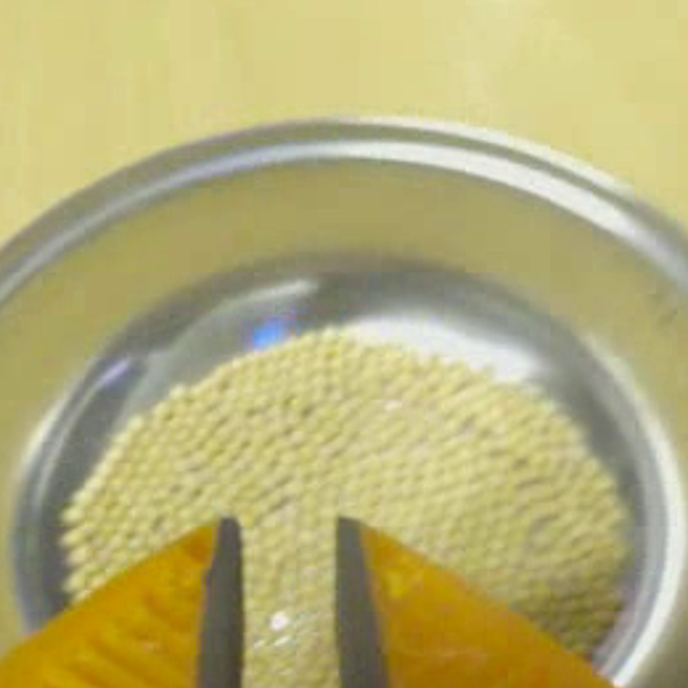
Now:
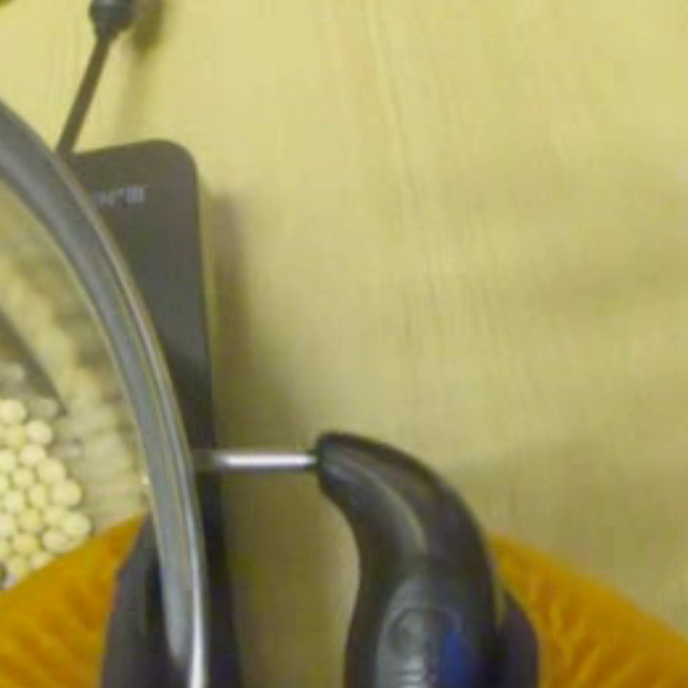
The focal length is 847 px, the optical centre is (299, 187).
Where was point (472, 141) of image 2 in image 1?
[57, 207]
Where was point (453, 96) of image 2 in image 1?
[52, 174]
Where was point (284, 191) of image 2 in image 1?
out of view
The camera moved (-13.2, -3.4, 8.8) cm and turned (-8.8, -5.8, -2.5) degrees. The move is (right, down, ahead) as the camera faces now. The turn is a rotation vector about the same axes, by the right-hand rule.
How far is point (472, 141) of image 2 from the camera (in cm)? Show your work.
Same point in image 1: (57, 207)
Lens distortion: too large to triangulate
Depth by eye ≈ 29.3 cm
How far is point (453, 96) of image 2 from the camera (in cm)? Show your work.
Same point in image 1: (52, 174)
Lens distortion: too large to triangulate
Depth by eye ≈ 30.4 cm
